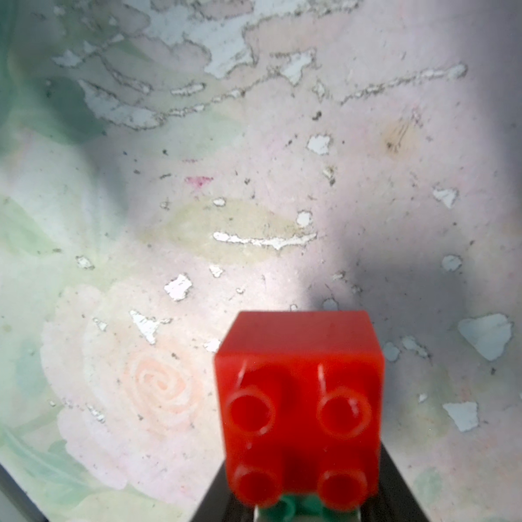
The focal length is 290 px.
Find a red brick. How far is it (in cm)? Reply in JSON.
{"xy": [299, 397], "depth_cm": 6.0}
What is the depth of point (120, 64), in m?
0.106
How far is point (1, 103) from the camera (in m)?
0.113
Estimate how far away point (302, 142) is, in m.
0.106
